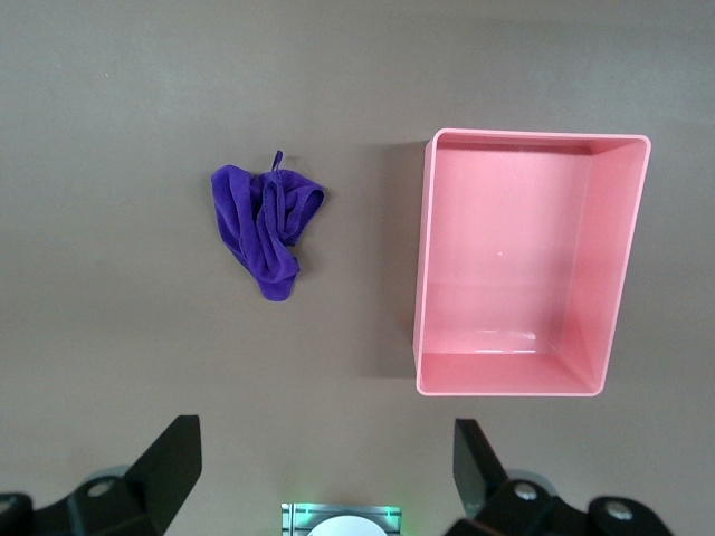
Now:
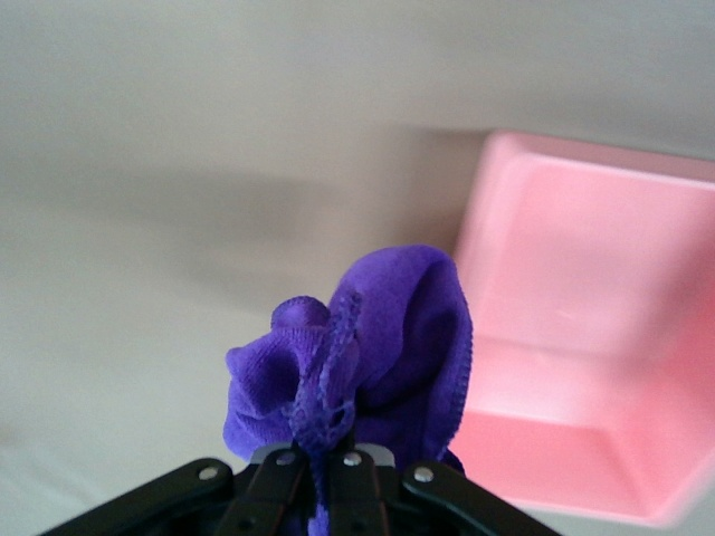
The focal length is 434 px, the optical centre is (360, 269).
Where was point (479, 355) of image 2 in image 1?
[449, 301]
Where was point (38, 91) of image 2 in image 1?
[150, 148]
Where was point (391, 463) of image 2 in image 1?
on the gripper
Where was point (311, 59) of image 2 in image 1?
[315, 111]
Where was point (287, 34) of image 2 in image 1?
[301, 99]
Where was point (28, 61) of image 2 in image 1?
[147, 132]
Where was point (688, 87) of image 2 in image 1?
[525, 103]
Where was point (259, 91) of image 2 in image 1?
[286, 132]
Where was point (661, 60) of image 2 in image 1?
[506, 91]
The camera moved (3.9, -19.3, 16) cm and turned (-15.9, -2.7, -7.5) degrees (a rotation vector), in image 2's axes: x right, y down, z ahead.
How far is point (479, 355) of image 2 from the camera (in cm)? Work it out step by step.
Same point in image 1: (449, 301)
Lens distortion: small
Corrected for the turn = (449, 301) rotated by (15.9, 2.7, 7.5) degrees = (475, 192)
Disparity in y = 192 - 355 = -163 px
Pixels from centre = 192 - 269 = -77 px
Depth = (focal length * move down - pixels from centre * move ahead) / disparity = (434 * (-19.3) - (-77) * 16) / (-163) = (-8376.2 - (-1232)) / (-163) = -7144.2 / (-163) = 43.8 cm
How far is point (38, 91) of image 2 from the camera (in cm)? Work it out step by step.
Same point in image 1: (150, 148)
Lens distortion: small
Corrected for the turn = (150, 148) rotated by (15.9, 2.7, 7.5) degrees = (176, -22)
Disparity in x = 176 - 38 = 138 px
Pixels from centre = 176 - 360 = -184 px
Depth = (focal length * move right - pixels from centre * move ahead) / disparity = (434 * 3.9 - (-184) * 16) / 138 = (1692.6 - (-2944)) / 138 = 4636.6 / 138 = 33.6 cm
